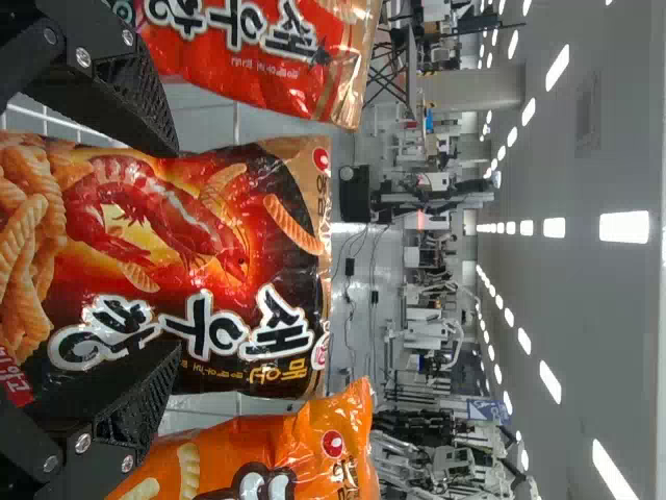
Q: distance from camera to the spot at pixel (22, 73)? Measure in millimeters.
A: That's 93 millimeters.
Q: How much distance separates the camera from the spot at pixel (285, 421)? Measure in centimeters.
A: It's roughly 23.9 centimeters from the lens.
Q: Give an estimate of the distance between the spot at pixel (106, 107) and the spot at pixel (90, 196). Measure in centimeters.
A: Roughly 8.2 centimeters.
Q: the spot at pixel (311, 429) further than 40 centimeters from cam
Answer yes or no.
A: no
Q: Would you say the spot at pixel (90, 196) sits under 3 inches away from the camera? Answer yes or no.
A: no
